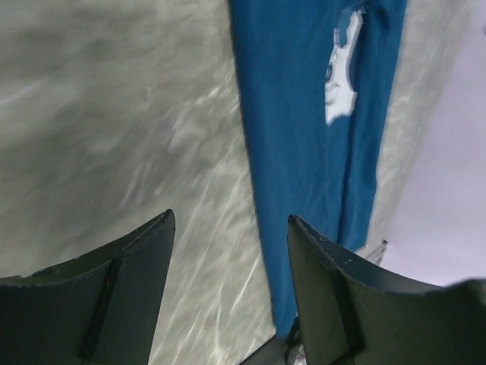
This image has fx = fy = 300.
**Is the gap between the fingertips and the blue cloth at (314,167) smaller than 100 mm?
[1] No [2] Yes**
1

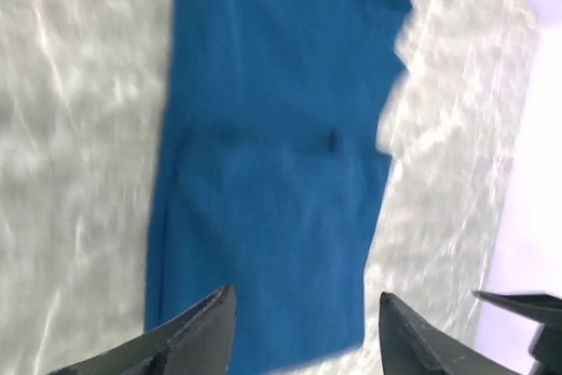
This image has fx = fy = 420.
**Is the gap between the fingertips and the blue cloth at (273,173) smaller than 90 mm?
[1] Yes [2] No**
2

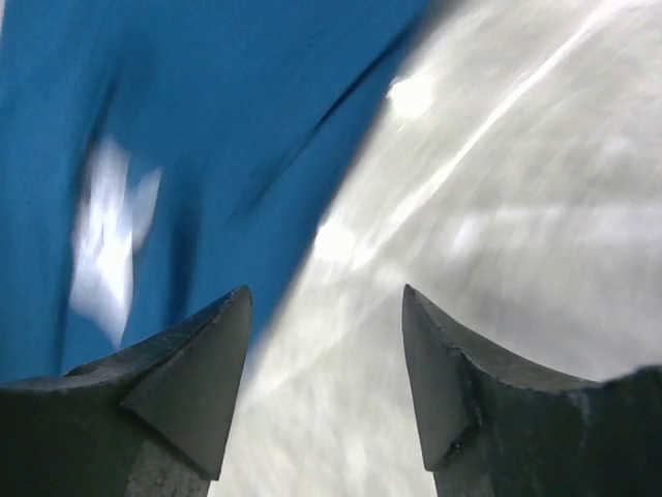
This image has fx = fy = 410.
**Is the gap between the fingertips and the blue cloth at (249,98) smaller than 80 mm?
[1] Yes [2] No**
2

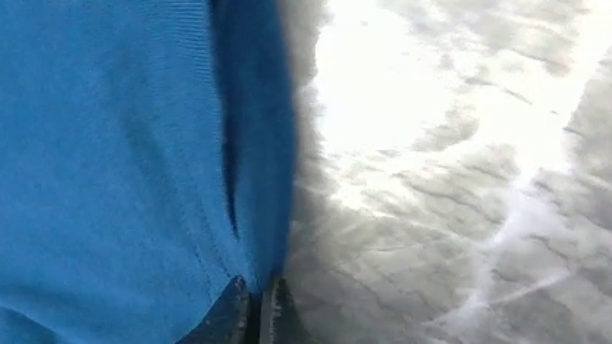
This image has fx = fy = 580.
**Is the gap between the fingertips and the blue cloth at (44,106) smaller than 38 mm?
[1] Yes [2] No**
2

